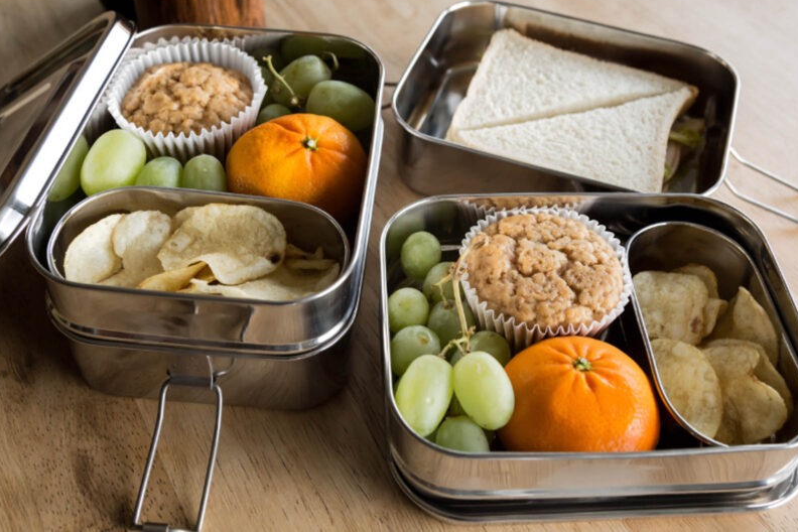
What's the grasp width for the white paper cupcake liner at (534, 329)? Answer in a sentence.
Measured across, the white paper cupcake liner at (534, 329) comes to 0.068 metres.
Length of the straight line joining the white bread sandwich at (593, 141) and the stainless steel lunch box at (607, 475)? Answer in a sentence.
Measured in 3D, the distance from the white bread sandwich at (593, 141) to the stainless steel lunch box at (607, 475) is 0.218 metres.
Check whether the bunch of green grapes at (425, 365) measures more than 0.03 metres from side to side. Yes or no?
Yes
Which would the camera see as farther away: the white bread sandwich at (593, 141) or the pile of potato chips at (198, 253)? Answer in a sentence.
Measured from the camera, the farther of the white bread sandwich at (593, 141) and the pile of potato chips at (198, 253) is the white bread sandwich.
Figure out the length of the pile of potato chips at (198, 253). Answer in a sentence.
Measured along its longest side, the pile of potato chips at (198, 253) is about 0.109 metres.
